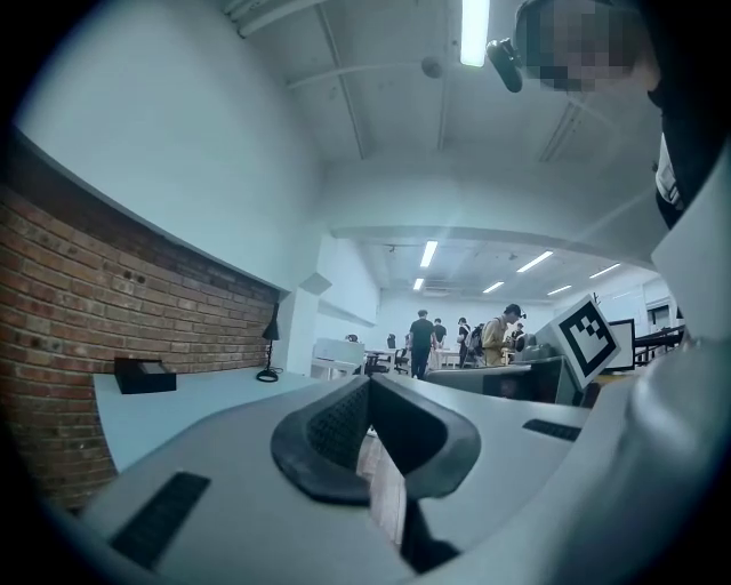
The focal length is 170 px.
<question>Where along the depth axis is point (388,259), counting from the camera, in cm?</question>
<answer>roughly 435.6 centimetres</answer>
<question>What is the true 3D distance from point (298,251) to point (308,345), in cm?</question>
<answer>roughly 94.9 centimetres</answer>
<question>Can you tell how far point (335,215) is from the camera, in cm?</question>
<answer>roughly 173.6 centimetres</answer>
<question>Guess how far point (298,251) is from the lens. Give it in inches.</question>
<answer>roughly 62.0 inches</answer>
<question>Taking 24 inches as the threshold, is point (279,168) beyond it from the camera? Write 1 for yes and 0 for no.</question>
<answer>1</answer>
